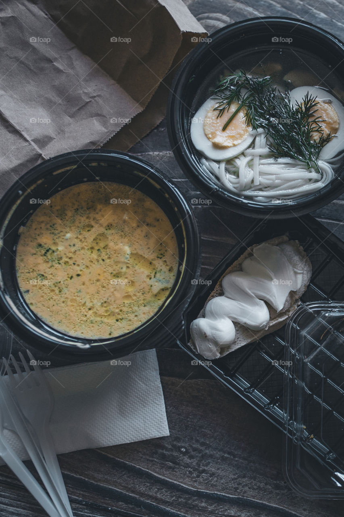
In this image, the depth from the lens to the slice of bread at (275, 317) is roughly 50.6 cm.
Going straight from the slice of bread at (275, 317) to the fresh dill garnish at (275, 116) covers 16.0 cm.
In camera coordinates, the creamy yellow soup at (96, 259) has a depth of 49.0 cm.
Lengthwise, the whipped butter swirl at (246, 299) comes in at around 10.0 cm.
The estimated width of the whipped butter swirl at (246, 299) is 4.9 cm.
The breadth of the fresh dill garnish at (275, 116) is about 4.6 cm.
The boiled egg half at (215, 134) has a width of 4.9 cm.
